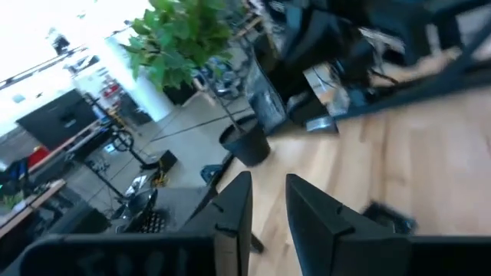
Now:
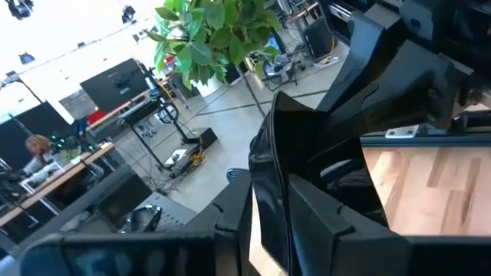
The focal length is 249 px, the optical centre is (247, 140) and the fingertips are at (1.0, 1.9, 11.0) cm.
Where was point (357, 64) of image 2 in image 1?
[294, 32]
